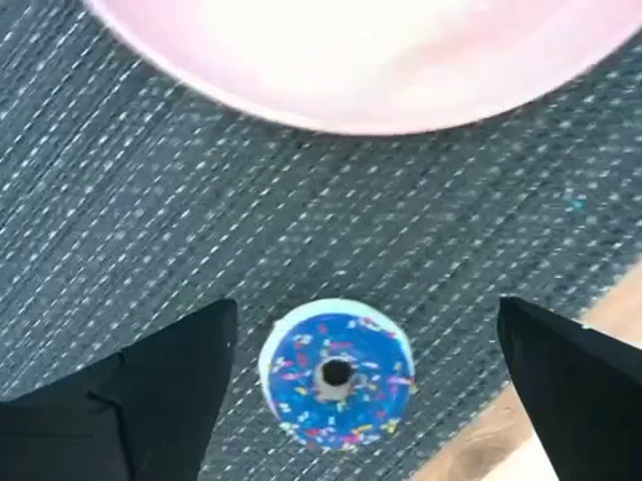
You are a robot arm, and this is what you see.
> From this vantage point, how far off is the surface at (178, 377)?
about 75 millimetres
> closer to camera: the surface at (26, 416) or the small blue sprinkled donut seen at (336, 372)?
the surface at (26, 416)
> For this image, determine the depth of the surface at (537, 226).
about 145 millimetres
> depth from camera for the surface at (55, 23)
about 140 millimetres
